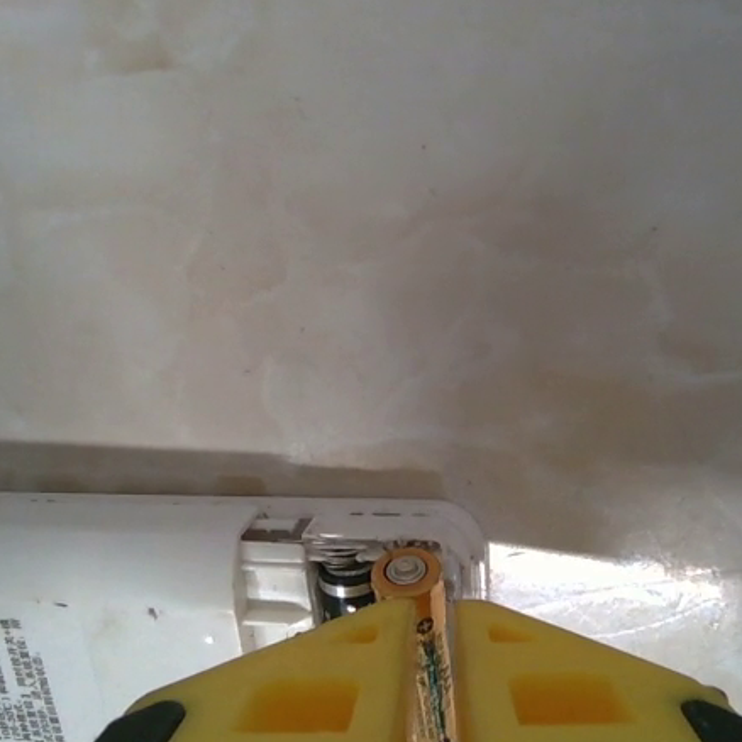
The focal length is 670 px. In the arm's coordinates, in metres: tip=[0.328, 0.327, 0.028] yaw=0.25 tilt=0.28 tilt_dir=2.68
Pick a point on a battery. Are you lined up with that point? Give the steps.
Battery: at (427, 668)
Where the gripper would land: (446, 595)
Error right in the image ≈ -0.001 m
Error up in the image ≈ -0.006 m
Image right, in the arm's axes = (cos(yaw), sin(yaw)) = (cos(0.25), sin(0.25)) = (0.969, 0.247)
Image up, in the arm's axes = (-sin(yaw), cos(yaw)) = (-0.247, 0.969)
Move = error right * image right + error up * image up = -0.001 * (0.969, 0.247) + (-0.006) * (-0.247, 0.969) = (0.001, -0.006) m
Target = tip + move = (0.328, 0.327) + (0.001, -0.006) = (0.329, 0.321) m
Distance to move = sqrt(0.001^2 + (-0.006)^2) = 0.006 m
Lined up (within 0.02 m)? 0.006 < 0.02, so yes
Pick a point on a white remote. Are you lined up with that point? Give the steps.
White remote: at (43, 602)
Where the gripper would land: (446, 595)
Error right in the image ≈ -0.063 m
Error up in the image ≈ -0.004 m
Image right, in the arm's axes = (cos(yaw), sin(yaw)) = (cos(0.25), sin(0.25)) = (0.969, 0.247)
Image up, in the arm's axes = (-sin(yaw), cos(yaw)) = (-0.247, 0.969)
Move = error right * image right + error up * image up = -0.063 * (0.969, 0.247) + (-0.004) * (-0.247, 0.969) = (-0.060, -0.019) m
Target = tip + move = (0.328, 0.327) + (-0.060, -0.019) = (0.268, 0.308) m
Distance to move = sqrt((-0.060)^2 + (-0.019)^2) = 0.063 m
Lined up (within 0.02 m)? 0.063 >= 0.02, so no
